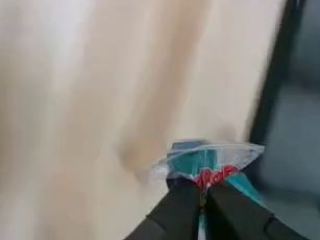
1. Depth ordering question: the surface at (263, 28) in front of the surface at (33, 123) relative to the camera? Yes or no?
No.
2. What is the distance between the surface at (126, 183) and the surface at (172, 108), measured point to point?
Around 6.2 centimetres.
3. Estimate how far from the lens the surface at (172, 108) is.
Around 23.7 centimetres.
